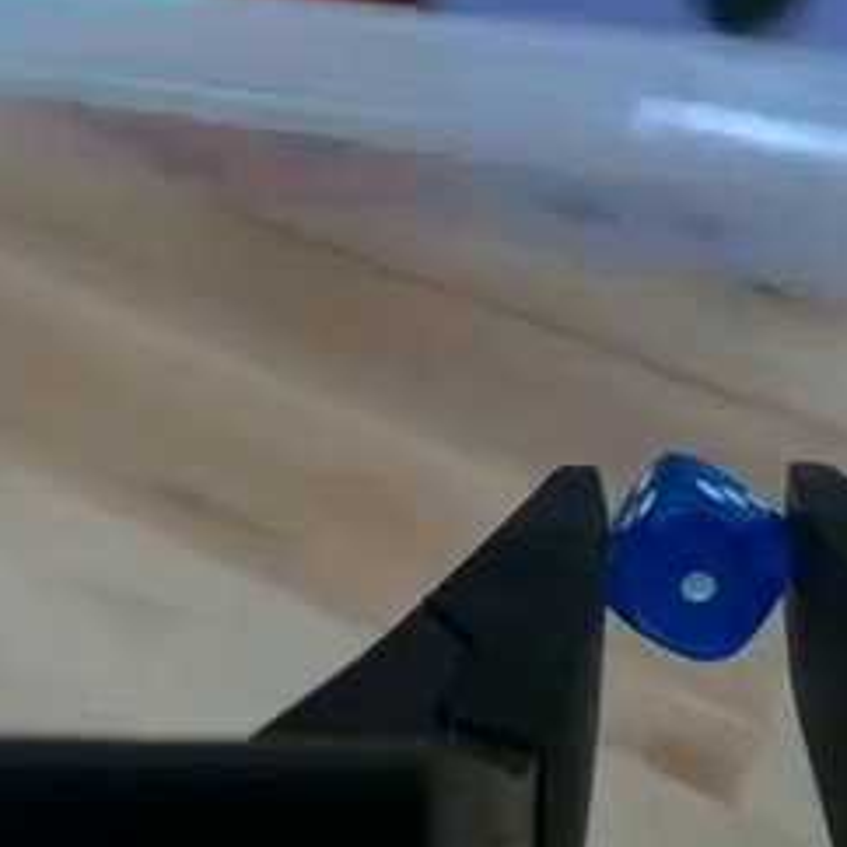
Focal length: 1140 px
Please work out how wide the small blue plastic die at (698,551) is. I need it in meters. 0.016
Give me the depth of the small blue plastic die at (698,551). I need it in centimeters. 10.1
